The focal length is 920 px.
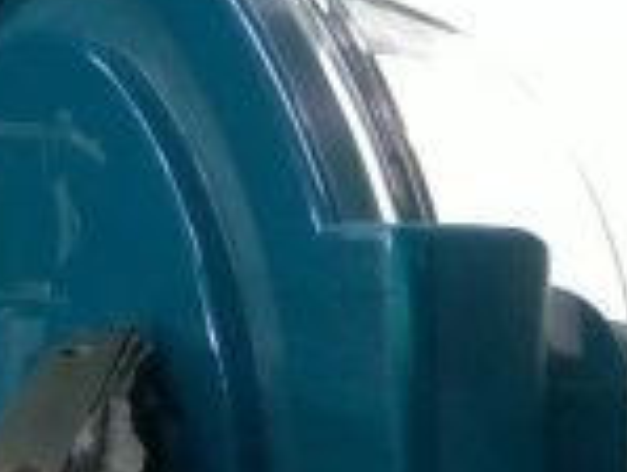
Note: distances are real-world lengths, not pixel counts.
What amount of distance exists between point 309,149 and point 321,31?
0.014 m

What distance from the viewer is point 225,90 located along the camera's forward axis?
0.087 metres

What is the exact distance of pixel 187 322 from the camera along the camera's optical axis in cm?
9.2

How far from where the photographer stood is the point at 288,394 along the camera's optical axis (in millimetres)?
81

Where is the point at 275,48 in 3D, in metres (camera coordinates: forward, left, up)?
(0.083, 0.003, 0.016)

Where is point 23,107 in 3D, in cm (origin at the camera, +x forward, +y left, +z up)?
(15.3, 4.8, 2.1)

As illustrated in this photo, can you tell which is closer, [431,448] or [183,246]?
[431,448]

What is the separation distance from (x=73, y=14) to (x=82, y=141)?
0.055 ft

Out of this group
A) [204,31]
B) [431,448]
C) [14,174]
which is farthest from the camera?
[14,174]

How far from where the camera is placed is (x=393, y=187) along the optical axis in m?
0.080

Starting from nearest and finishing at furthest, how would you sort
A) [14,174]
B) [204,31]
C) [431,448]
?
1. [431,448]
2. [204,31]
3. [14,174]

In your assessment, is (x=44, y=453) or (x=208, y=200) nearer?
(x=44, y=453)

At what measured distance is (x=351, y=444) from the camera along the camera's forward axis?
73 millimetres

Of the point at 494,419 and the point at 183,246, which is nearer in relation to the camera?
the point at 494,419

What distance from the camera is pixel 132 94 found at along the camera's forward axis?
0.334 feet

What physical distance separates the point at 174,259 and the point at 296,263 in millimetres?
20

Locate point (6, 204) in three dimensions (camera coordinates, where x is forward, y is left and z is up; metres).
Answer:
(0.166, 0.056, 0.006)

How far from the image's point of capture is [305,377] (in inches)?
3.07

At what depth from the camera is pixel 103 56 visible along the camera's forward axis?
11.3cm

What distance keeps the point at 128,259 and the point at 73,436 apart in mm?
36

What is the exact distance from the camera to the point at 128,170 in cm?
10.6
